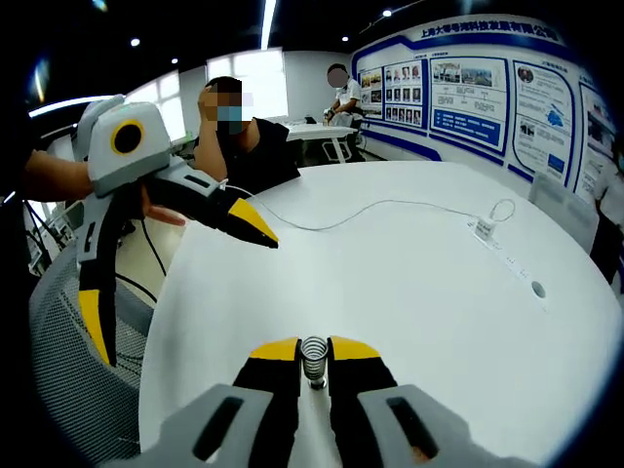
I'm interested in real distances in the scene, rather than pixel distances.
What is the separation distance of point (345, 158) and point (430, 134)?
1253 mm

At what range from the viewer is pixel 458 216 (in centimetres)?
37.7

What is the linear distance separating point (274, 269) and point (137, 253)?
7.757 feet

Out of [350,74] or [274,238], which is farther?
[350,74]

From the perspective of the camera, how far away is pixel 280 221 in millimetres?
390

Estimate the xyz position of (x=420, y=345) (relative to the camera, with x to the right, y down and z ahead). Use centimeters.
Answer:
(10.9, 10.7, 17.3)

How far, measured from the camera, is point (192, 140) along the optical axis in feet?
11.338

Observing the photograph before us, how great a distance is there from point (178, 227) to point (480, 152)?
3460 millimetres

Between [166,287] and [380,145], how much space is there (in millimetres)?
3958

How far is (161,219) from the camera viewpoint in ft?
0.618

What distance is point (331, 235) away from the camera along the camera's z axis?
1.124 feet

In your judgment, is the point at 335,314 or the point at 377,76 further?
the point at 377,76

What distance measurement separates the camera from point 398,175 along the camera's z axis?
1.965ft

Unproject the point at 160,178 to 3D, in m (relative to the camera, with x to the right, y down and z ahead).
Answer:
(-0.130, -0.053, 0.131)

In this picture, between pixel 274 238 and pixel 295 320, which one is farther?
pixel 295 320

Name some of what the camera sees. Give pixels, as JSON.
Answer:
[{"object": "spring", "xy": [313, 359]}]

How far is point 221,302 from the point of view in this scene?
9.25 inches

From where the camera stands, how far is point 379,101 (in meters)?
2.916
